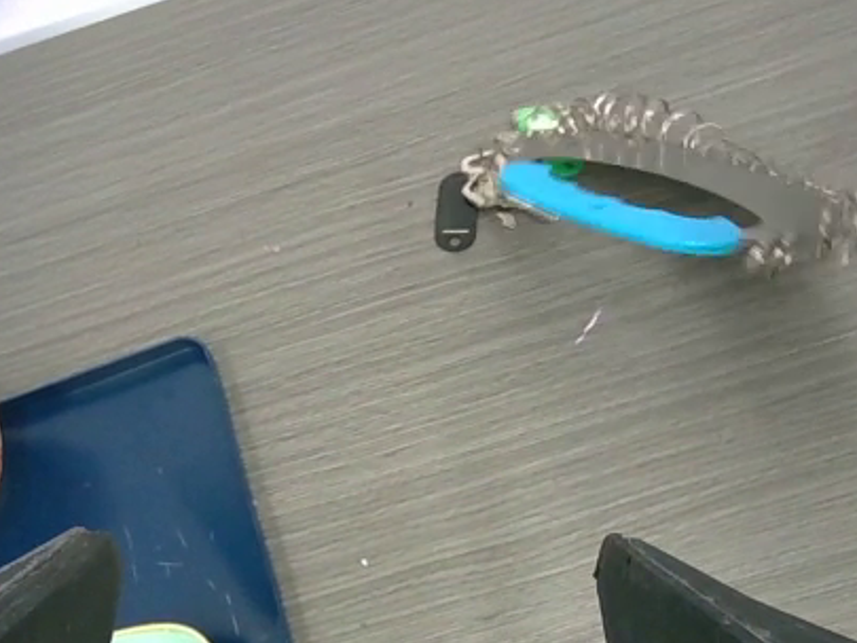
Determine the axial distance between the fingertips and the blue segment located at (527, 180). -> 0.252 m.
Fingertips to the black-tagged key located at (456, 216): how far? -> 0.331 m.
Does the blue segment located at (527, 180) appear on the left or right relative to the tool tip? -> Right.
